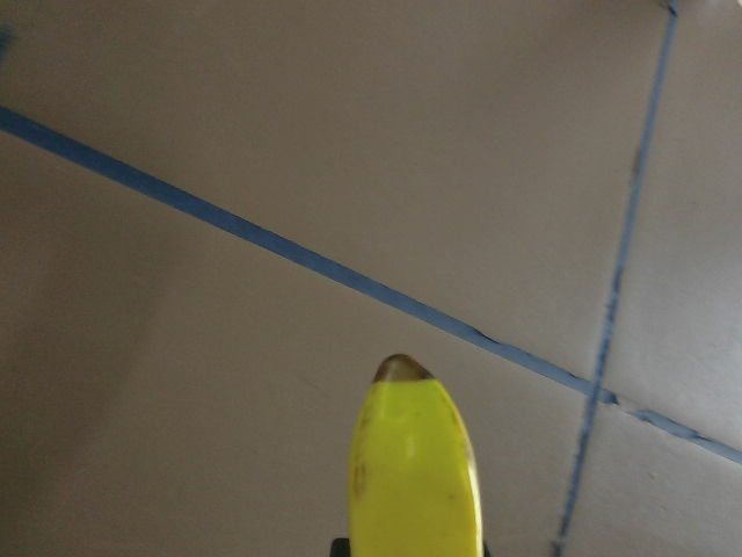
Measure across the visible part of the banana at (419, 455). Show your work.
True span: about 3.0 cm
Edges: (350, 455), (472, 455)
Apparent span = 472 - 350 = 122 px
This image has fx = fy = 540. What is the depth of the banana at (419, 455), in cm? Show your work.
Distance = focal length * true span / apparent span = 540 * 3.0 / 122 = 13.3 cm
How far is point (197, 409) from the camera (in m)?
0.27
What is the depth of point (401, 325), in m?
0.33
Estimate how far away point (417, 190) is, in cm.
33.4
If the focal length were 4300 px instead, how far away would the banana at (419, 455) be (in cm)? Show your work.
Distance = focal length * true span / apparent span = 4300 * 3.0 / 122 = 105.7 cm
